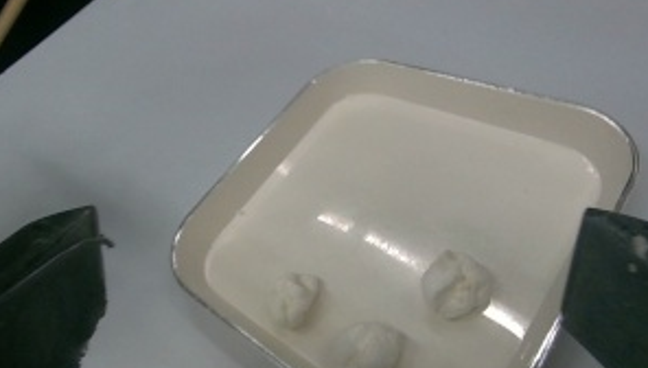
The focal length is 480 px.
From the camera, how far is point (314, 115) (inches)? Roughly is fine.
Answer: I'd say 10 inches.
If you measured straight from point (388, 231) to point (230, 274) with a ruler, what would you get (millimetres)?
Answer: It's about 72 millimetres.
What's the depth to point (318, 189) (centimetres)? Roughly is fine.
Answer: 23 centimetres from the camera.
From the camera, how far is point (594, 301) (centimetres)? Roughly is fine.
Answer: The depth is 8 centimetres.
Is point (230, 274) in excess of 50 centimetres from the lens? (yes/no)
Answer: no
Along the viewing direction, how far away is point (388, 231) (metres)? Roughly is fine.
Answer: Estimated at 0.20 metres.
